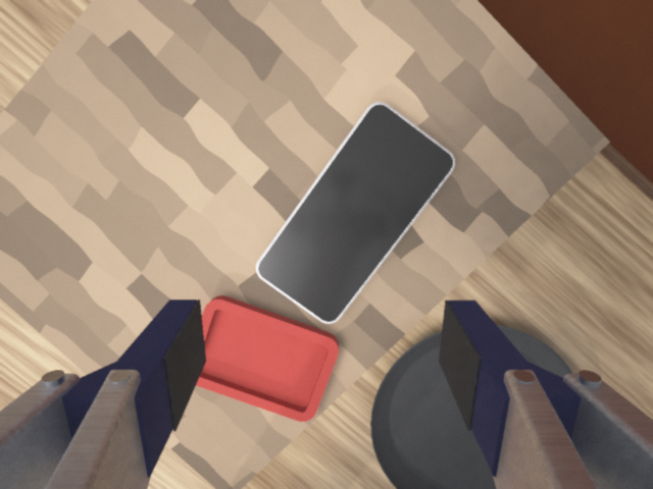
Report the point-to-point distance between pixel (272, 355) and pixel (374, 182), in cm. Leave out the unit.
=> 15.8
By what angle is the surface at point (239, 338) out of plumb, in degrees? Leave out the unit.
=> 90
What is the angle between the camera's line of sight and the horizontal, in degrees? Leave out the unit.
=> 81
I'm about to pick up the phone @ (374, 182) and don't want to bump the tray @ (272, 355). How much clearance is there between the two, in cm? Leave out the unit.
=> 0.8
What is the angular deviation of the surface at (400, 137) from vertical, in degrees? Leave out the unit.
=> 90
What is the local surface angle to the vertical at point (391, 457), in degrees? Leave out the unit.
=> 59
